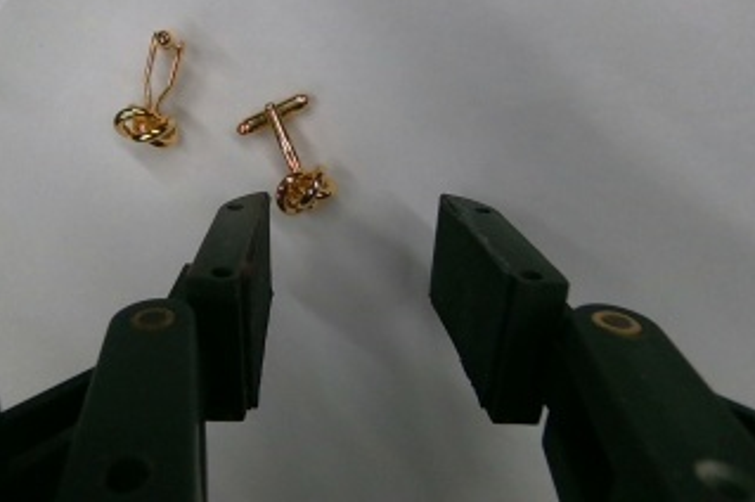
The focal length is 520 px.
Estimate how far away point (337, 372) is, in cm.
12.2
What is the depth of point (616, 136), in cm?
11.3
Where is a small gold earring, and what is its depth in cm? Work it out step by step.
Location: (145, 126)
Edges: (144, 140), (152, 36)
Size in pixels = sqrt((152 - 144)^2 + (140 - 36)^2) = 104 px
True size: about 2.2 cm
Depth = focal length * true size / size in pixels = 520 * 2.2 / 104 = 11.0 cm
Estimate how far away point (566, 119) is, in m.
0.113
